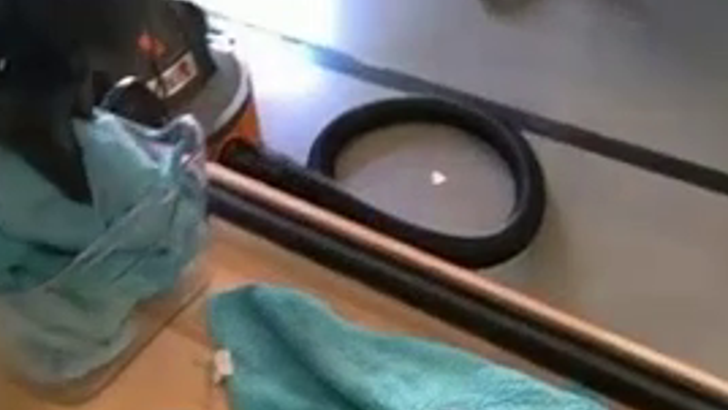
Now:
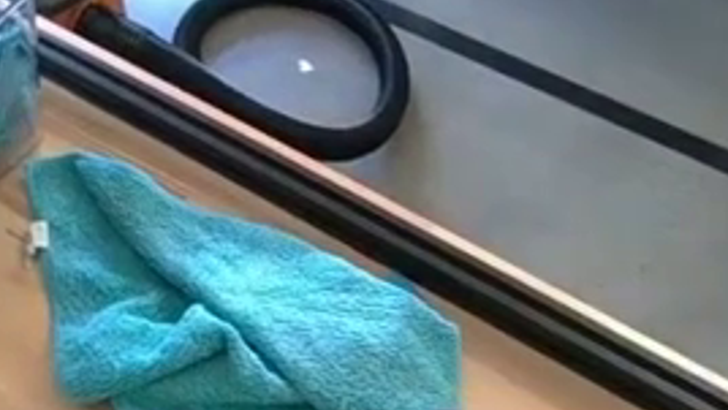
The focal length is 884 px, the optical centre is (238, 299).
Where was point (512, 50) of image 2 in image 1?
[649, 144]
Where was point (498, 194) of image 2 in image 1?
[651, 290]
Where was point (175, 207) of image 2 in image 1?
[349, 331]
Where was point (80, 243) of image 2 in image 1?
[261, 369]
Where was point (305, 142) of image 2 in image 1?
[450, 252]
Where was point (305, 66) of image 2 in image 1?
[438, 178]
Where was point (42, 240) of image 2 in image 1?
[226, 368]
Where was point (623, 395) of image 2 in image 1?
out of view
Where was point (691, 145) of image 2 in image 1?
out of view
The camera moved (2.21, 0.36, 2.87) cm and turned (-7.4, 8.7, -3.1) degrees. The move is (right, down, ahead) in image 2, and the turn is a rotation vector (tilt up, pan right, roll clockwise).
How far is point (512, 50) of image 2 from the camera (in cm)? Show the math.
In image 1: (649, 144)
Lens distortion: small
Without the rotation = (649, 144) rotated by (7.4, -8.7, 3.1) degrees = (515, 54)
Shift in y = 54 − 50 = 4 px, too small to triangulate
Depth by eye ≈ 198.5 cm
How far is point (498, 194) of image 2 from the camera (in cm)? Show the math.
In image 1: (651, 290)
Lens distortion: small
Without the rotation = (651, 290) rotated by (7.4, -8.7, 3.1) degrees = (503, 196)
Shift in x = 503 − 498 = 5 px, too small to triangulate
Depth by eye ≈ 170.7 cm
